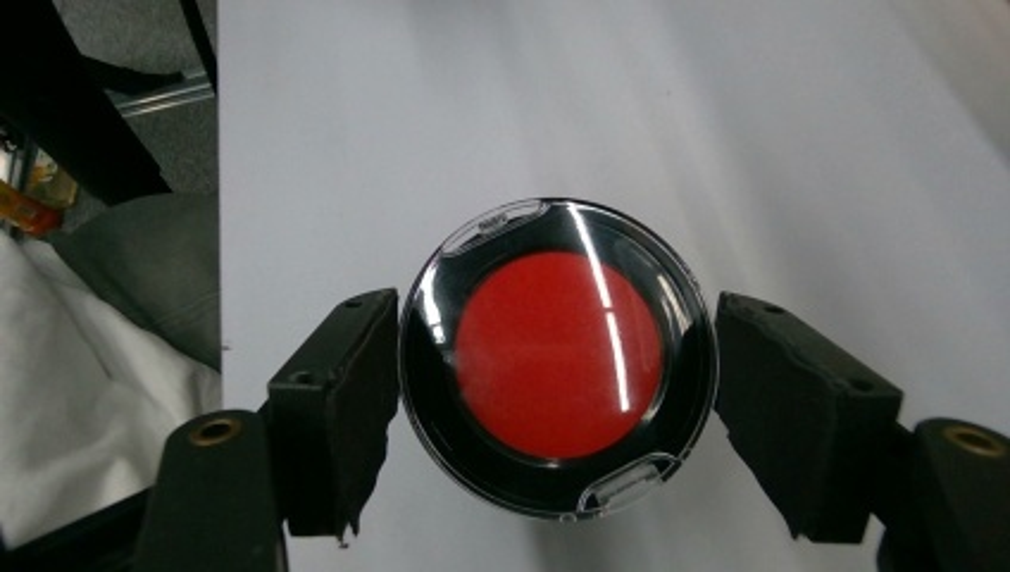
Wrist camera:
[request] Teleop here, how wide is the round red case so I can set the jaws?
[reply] About 2.1 inches
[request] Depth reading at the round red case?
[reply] About 3.4 inches
